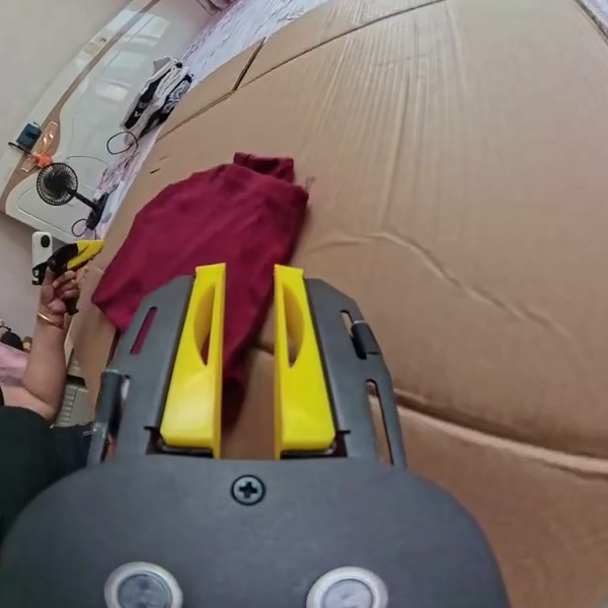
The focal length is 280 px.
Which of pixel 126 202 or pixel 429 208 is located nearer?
pixel 429 208

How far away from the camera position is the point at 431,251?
9.97 inches

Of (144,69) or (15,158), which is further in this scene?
(144,69)

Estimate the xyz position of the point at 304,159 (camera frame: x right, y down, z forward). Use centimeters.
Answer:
(0.7, -22.4, 41.0)

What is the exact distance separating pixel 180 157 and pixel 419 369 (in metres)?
0.941

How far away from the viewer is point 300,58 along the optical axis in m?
0.558

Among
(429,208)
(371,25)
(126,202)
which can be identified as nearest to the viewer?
(429,208)

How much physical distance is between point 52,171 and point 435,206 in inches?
79.12

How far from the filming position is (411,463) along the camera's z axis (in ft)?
0.679

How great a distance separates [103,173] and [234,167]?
2.035 m

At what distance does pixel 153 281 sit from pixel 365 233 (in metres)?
0.457

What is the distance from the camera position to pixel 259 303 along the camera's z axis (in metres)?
0.339

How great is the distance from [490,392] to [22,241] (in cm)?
269.9

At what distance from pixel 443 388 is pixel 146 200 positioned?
1.045 meters

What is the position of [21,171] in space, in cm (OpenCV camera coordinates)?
(-207.7, -94.6, 125.7)

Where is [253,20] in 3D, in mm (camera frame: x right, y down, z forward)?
(-218, -1715, 1172)

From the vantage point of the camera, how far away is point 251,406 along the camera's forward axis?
311mm

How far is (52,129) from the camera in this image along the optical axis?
134.2cm

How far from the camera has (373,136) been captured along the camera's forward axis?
340 millimetres

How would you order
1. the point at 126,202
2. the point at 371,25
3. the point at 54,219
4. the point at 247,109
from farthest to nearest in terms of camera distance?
the point at 54,219 → the point at 126,202 → the point at 247,109 → the point at 371,25

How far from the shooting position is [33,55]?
102.2 centimetres

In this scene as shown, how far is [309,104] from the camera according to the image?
46.0cm

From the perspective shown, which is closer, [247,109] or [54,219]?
[247,109]
